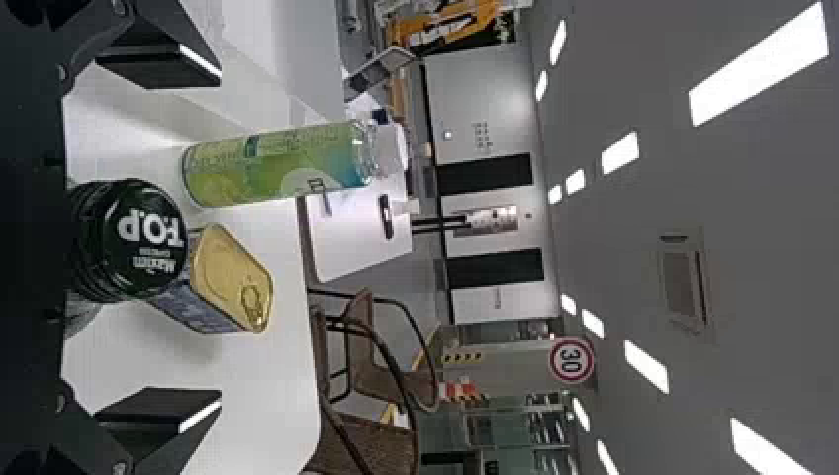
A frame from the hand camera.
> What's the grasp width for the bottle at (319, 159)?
Roughly 51 millimeters
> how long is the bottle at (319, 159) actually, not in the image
Roughly 181 millimeters
